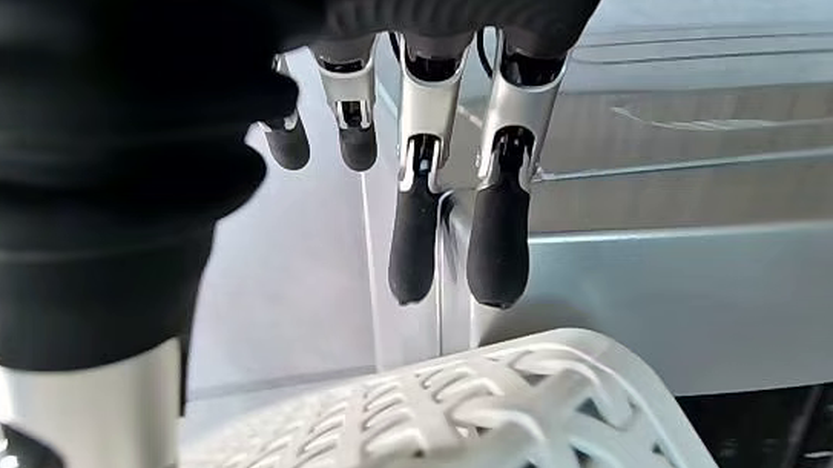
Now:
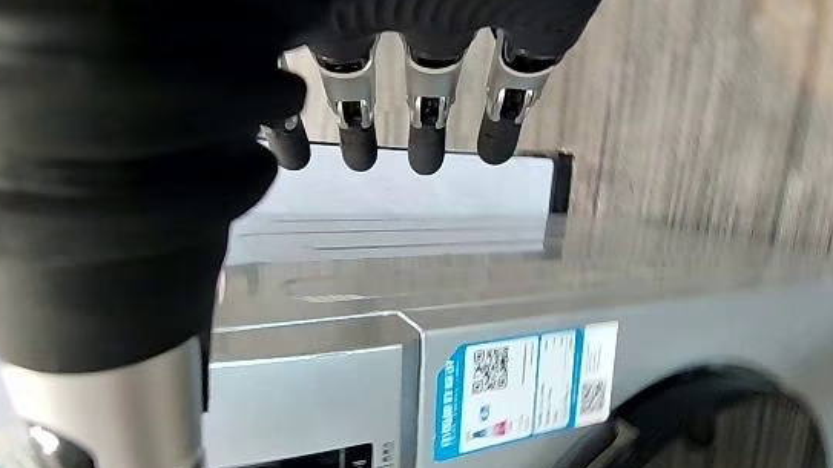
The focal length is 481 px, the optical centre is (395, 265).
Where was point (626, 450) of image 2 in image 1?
out of view
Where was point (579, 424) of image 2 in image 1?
out of view
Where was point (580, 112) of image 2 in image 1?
out of view
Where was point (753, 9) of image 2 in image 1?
out of view
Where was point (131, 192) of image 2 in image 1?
on the gripper
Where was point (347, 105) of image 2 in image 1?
on the gripper
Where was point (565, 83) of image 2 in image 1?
out of view
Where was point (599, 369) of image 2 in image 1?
out of view
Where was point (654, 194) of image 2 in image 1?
out of view
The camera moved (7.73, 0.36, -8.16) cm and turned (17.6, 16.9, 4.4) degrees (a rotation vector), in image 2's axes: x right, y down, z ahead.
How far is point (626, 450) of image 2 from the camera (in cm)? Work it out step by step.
In image 1: out of view, so can't triangulate
Depth: about 34.4 cm
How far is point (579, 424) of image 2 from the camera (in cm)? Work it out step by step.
In image 1: out of view, so can't triangulate
Depth: about 33.8 cm
